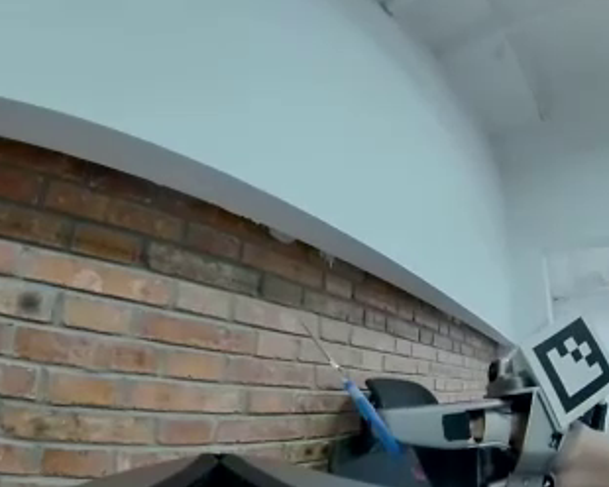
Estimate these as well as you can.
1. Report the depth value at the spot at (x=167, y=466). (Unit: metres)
0.072 metres
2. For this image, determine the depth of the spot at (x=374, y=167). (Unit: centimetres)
75.4 centimetres
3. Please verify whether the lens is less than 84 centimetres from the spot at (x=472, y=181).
no
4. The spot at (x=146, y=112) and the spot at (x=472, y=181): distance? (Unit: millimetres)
1609 millimetres
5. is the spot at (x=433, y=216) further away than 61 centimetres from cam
yes
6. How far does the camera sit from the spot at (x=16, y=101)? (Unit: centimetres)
24.1 centimetres
